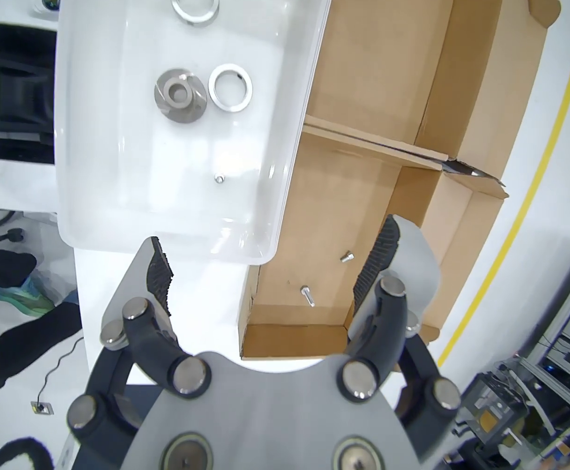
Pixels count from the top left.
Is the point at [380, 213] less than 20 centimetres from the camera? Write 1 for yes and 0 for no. 0
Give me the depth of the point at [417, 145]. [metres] 0.33 metres
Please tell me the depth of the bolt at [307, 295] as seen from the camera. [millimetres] 383 millimetres
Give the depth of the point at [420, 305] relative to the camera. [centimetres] 9 centimetres
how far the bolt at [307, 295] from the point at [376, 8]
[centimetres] 41 centimetres
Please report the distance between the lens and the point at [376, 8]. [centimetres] 25 centimetres
